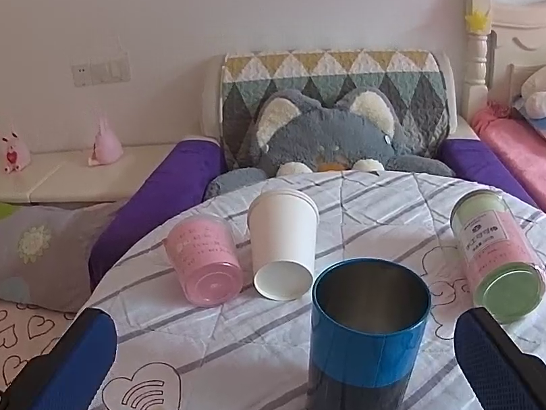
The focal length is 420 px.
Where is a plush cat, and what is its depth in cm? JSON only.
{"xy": [297, 136], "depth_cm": 105.0}
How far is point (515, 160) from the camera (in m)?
0.96
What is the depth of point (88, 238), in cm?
97.9
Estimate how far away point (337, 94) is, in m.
1.13
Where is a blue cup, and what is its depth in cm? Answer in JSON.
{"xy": [372, 306], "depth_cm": 24.4}
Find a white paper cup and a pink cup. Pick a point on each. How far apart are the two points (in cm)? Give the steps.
White paper cup: at (282, 218), depth ≈ 38.7 cm
Pink cup: at (199, 246), depth ≈ 35.9 cm
Offset in the image plane ≈ 7.6 cm
Depth offset = 38.7 − 35.9 = 2.8 cm
Total distance = √(offset in the image plane² + depth offset²) = √(7.6² + 2.8²) = 8.1 cm
